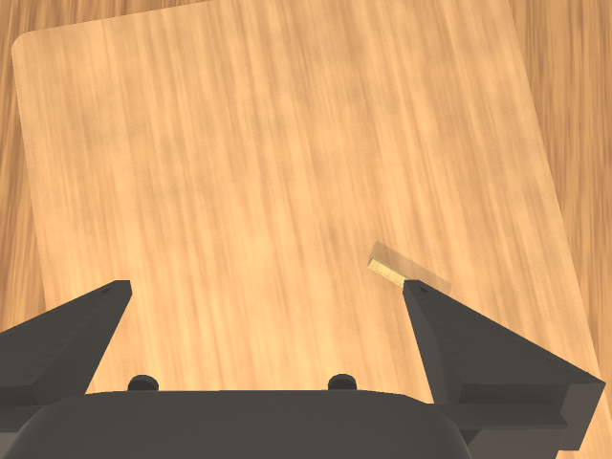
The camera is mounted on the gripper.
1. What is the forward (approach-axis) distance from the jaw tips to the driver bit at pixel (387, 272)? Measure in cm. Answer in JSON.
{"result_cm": 12.0}
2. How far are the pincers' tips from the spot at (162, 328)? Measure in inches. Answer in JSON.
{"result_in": 6.5}
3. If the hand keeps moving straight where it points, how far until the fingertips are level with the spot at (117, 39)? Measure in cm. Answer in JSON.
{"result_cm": 20.4}
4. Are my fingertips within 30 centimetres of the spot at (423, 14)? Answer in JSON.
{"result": true}
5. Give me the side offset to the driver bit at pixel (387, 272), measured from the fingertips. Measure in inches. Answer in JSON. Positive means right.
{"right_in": 2.5}
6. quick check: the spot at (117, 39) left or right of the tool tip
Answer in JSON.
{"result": "left"}
